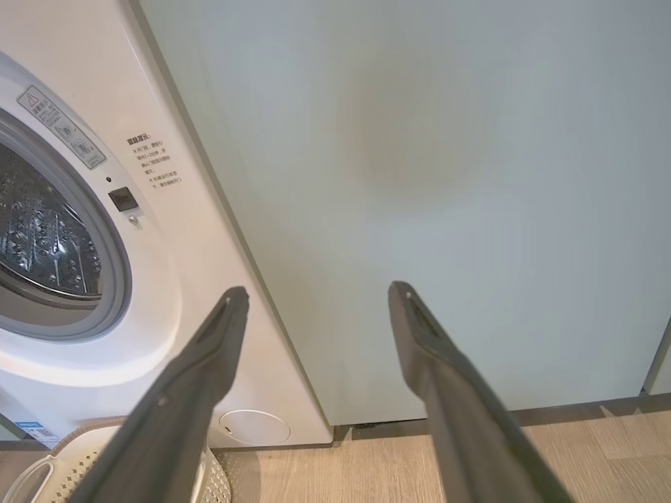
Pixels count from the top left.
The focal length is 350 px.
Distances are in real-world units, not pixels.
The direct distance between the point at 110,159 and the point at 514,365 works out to 50 cm.
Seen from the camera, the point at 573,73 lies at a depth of 24 cm.
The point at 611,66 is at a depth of 24 cm.
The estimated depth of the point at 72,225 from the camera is 40 cm.
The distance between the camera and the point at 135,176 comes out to 30 cm.
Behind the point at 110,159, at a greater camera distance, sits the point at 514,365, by 11 cm.
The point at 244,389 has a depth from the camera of 47 cm.
